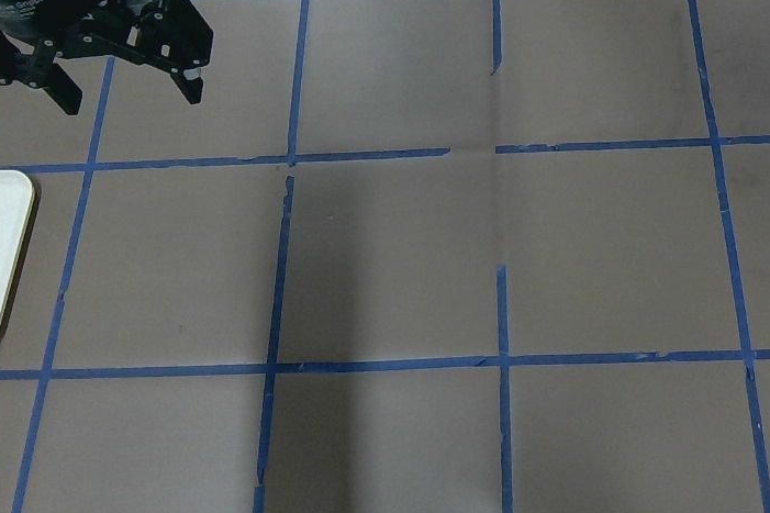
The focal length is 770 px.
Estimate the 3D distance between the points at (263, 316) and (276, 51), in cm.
33.2
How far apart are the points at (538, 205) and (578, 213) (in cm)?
4.4
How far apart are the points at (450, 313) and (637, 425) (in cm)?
21.7
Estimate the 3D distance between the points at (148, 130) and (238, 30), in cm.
16.8
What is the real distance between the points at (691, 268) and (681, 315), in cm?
5.3
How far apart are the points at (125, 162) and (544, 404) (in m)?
0.56
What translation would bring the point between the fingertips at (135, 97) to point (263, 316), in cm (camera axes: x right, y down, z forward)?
2.3, 21.4, 25.0
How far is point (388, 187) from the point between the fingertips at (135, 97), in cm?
34.5
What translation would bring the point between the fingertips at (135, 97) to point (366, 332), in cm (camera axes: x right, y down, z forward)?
13.6, 22.6, 23.4
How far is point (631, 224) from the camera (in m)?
0.84
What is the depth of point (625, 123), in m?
0.89
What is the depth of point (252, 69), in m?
0.95
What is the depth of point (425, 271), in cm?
82.8
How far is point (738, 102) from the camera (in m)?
0.90
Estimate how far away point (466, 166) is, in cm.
87.5
